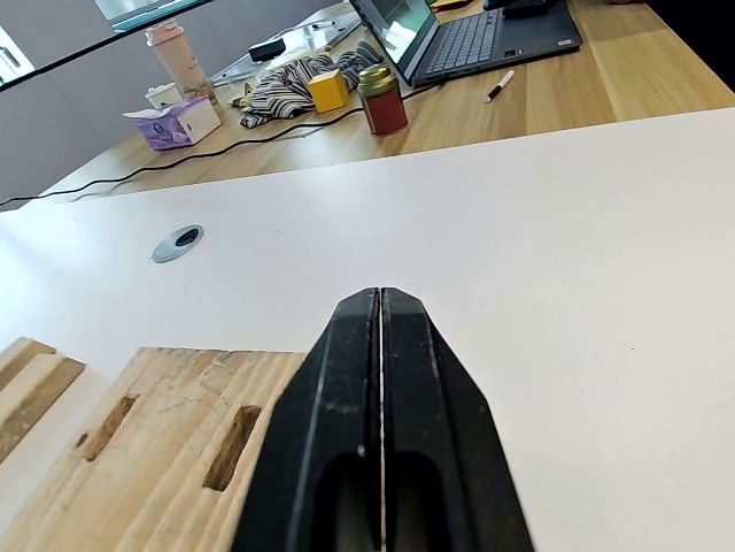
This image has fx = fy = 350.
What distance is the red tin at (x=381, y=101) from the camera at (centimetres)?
About 44.0 centimetres.
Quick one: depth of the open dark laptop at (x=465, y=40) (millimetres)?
About 617 millimetres.
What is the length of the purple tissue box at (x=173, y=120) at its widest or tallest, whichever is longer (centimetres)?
About 16.0 centimetres.
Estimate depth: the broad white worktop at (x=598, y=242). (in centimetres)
About 22.4 centimetres.
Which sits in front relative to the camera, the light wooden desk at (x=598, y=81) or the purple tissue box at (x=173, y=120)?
The light wooden desk.
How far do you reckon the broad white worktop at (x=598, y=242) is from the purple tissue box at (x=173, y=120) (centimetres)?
About 75.8 centimetres.
